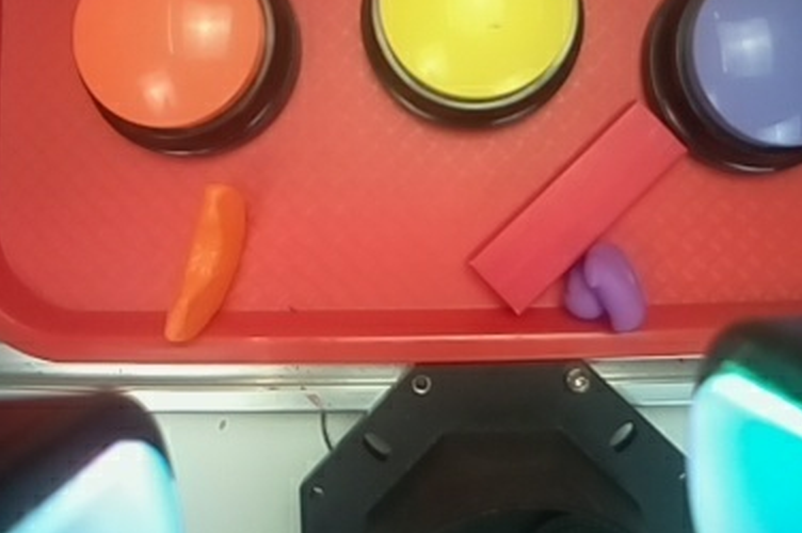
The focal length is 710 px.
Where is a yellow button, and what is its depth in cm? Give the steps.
Pixel: (478, 11)
Edges: (363, 17), (581, 17)
Apparent span = 581 - 363 = 218 px
Actual span ≈ 8.0 cm
Depth = focal length × actual span / apparent span = 710 × 8.0 / 218 = 26.1 cm
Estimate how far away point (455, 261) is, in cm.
28.4
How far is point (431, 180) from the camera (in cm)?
28.5
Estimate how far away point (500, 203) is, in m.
0.285
